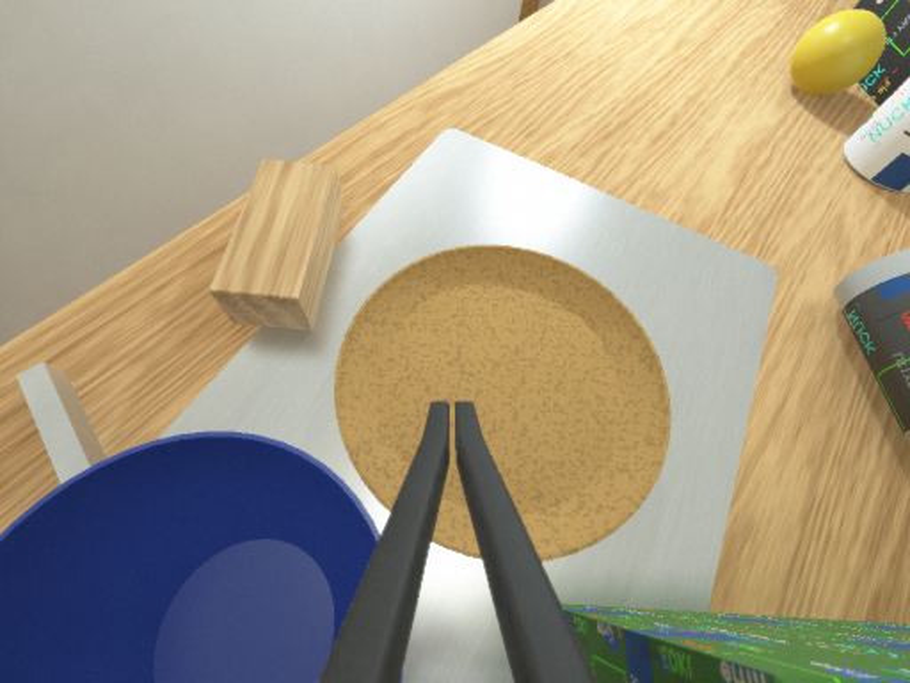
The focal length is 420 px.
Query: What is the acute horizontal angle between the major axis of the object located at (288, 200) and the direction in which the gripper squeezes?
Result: 85°.
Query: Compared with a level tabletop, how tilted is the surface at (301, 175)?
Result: 0°.
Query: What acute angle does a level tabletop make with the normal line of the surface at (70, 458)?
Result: 90°.
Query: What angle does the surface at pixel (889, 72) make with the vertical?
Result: 0°.
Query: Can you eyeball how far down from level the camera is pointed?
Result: 62°.
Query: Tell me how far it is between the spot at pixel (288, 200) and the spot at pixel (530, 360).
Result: 18 cm.
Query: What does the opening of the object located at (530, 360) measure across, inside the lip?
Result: 18 cm.
